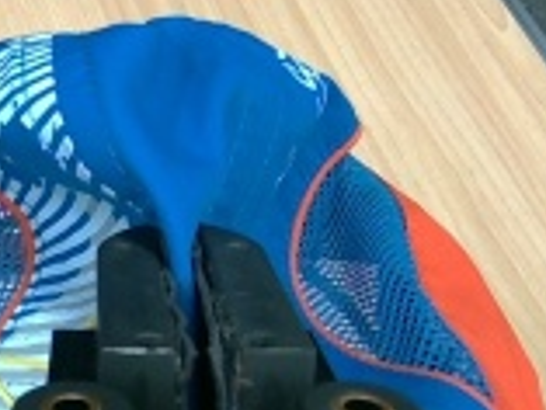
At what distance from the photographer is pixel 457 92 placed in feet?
1.637

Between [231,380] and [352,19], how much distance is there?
1.482ft

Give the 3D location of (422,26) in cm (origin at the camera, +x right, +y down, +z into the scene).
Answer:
(9.1, -11.3, 51.7)

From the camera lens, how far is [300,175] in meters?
0.142

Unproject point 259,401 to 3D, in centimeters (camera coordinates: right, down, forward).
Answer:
(-0.2, 2.0, 7.8)

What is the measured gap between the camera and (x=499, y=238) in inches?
18.00

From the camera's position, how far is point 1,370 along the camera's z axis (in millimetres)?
122

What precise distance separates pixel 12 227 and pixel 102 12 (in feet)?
1.165

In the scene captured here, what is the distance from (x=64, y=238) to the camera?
0.416 ft

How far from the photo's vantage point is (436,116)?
1.596ft

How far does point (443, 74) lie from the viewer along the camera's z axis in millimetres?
503

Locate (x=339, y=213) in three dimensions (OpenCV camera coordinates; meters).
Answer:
(0.012, 0.002, 0.151)

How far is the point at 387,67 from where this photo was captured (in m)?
0.494

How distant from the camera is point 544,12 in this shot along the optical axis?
1.445 metres
